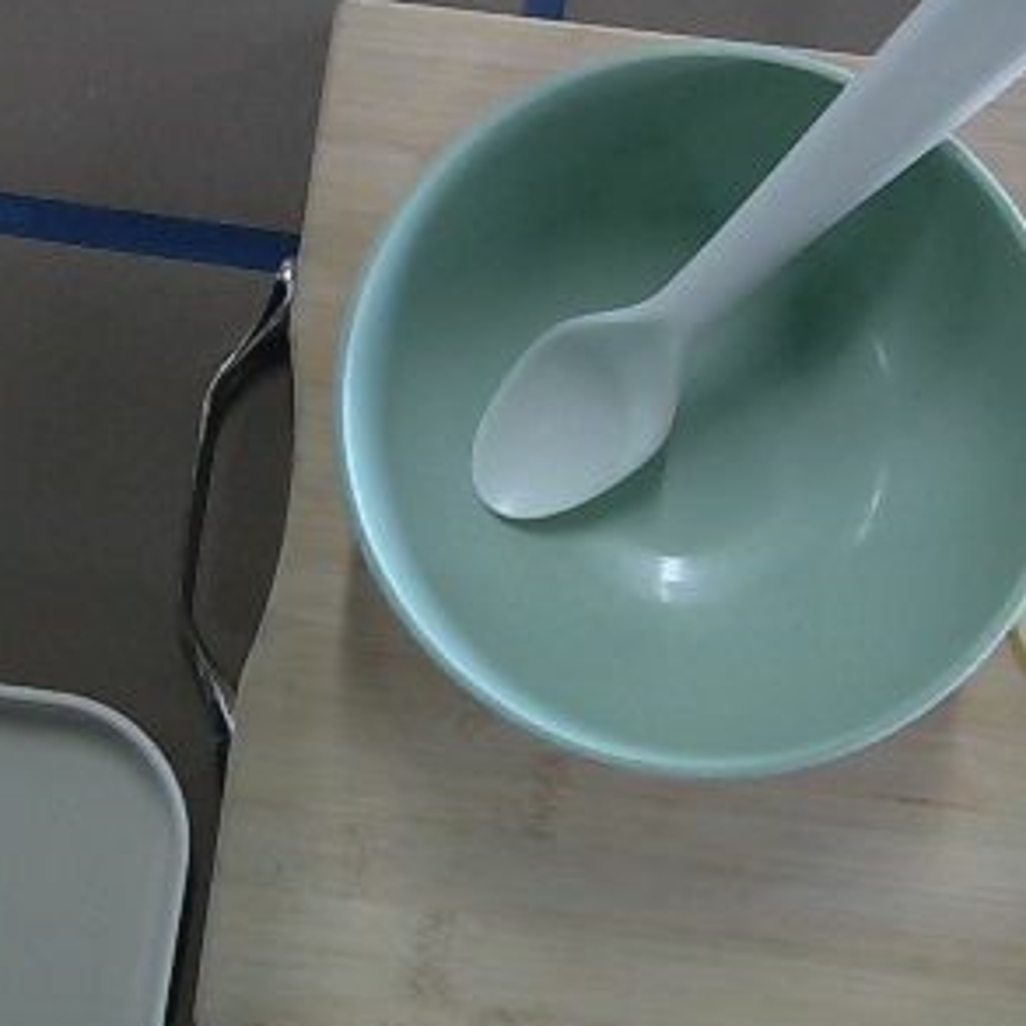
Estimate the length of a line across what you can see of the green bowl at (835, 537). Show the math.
True span ≈ 13.6 cm
Edges: (391, 220), (1020, 609)
Span in the image = √((1020 − 391)² + (609 − 220)²) = 740 px
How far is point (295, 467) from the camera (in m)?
0.375
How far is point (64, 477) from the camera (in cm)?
38.8
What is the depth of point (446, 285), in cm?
32.7
